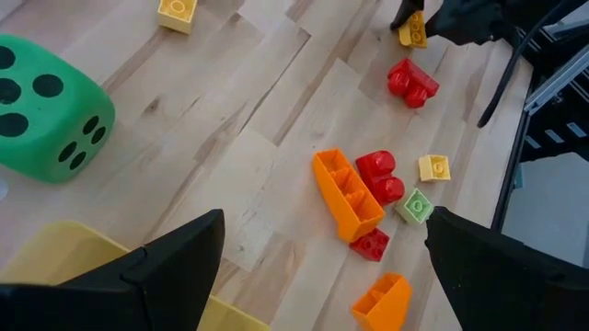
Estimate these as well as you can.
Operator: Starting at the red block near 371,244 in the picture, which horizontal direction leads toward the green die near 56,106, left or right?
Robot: left
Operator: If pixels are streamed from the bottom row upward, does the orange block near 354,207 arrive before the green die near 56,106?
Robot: yes
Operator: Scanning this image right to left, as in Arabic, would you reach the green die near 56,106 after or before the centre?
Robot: after
